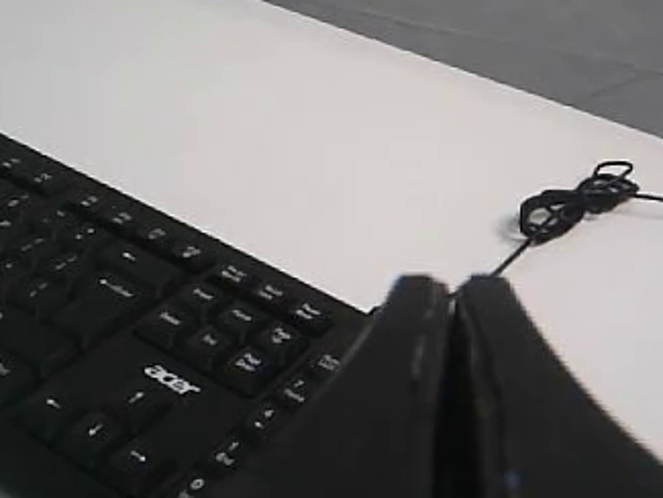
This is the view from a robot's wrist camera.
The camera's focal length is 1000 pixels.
Question: Compare the depth of point [54, 327] and point [551, 294]; which is closer to the camera?
Answer: point [54, 327]

Question: Compare the depth of point [621, 460] and the keyboard near [11, 280]; which is closer to the camera?
Answer: point [621, 460]

Question: Compare the depth of point [137, 356] and point [635, 370]; which is closer to the camera?
Answer: point [137, 356]

